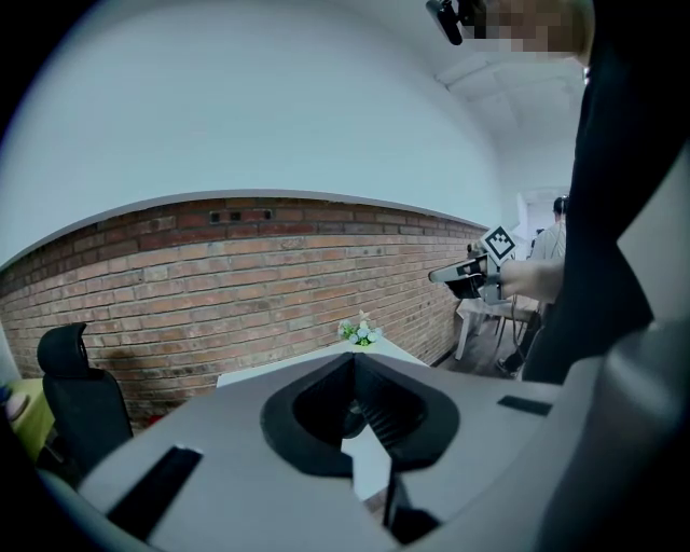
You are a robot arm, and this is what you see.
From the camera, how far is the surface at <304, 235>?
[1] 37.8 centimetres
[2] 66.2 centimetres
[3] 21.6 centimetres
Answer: [2] 66.2 centimetres
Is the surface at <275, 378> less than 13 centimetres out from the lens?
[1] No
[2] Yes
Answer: [2] Yes
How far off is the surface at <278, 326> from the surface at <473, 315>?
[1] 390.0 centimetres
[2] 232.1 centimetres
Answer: [2] 232.1 centimetres
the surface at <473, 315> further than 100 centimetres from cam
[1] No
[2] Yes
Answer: [2] Yes
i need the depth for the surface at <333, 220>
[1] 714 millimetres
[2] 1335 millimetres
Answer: [1] 714 millimetres
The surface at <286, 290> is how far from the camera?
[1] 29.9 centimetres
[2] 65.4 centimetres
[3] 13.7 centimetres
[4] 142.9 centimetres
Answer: [2] 65.4 centimetres
